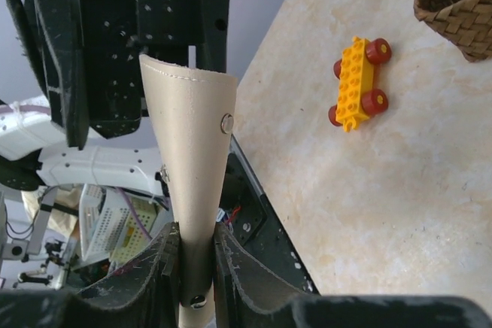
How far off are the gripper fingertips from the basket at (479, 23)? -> ~27 centimeters
